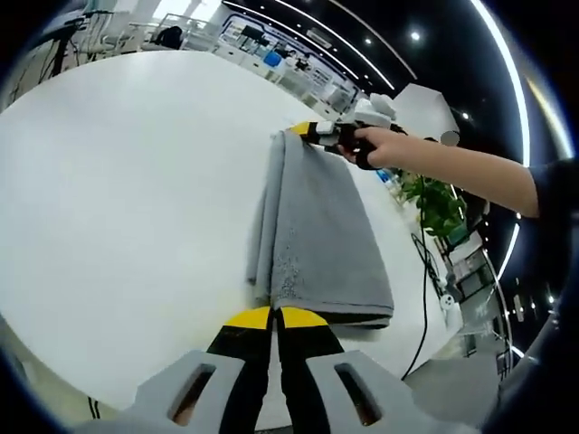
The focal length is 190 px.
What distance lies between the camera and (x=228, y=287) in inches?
4.93

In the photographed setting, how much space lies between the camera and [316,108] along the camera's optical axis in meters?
2.407

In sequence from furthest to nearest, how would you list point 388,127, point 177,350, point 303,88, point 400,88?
point 400,88 → point 303,88 → point 388,127 → point 177,350

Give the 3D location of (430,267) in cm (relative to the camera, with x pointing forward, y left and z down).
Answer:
(56.4, -57.0, 18.1)

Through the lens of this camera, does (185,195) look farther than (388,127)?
No

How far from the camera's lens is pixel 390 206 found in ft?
2.134

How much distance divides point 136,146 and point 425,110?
386.0 centimetres

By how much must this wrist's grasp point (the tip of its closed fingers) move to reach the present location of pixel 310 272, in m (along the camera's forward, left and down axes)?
(0.018, -0.024, -0.010)

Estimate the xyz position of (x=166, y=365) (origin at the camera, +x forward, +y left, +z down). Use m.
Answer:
(0.068, 0.065, 0.081)

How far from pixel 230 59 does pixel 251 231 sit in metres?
2.836

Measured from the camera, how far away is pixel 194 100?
253 mm

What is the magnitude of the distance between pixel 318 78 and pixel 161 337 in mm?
6877

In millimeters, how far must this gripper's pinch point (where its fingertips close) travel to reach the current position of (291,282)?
12

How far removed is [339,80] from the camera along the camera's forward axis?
497.9 cm

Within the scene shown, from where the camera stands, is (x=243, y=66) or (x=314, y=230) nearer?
(x=314, y=230)

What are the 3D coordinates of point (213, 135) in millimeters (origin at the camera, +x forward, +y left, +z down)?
(224, 92, -112)

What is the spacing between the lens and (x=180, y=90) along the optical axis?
25.0 cm

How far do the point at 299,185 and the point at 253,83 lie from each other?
24.25 inches

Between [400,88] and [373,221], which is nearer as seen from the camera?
[373,221]

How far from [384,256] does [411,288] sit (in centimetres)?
12.2

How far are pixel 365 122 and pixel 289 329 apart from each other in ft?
1.026

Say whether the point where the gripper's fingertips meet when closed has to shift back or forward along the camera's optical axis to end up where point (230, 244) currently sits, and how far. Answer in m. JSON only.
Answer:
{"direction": "forward", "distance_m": 0.024}

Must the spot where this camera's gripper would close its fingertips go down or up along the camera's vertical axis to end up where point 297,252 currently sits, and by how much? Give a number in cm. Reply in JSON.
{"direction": "up", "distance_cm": 2.5}

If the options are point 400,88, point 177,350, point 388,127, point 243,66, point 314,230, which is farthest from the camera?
point 400,88

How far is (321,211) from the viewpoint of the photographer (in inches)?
8.38

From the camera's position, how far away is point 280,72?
2.159 m

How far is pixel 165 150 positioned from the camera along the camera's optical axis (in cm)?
15.9
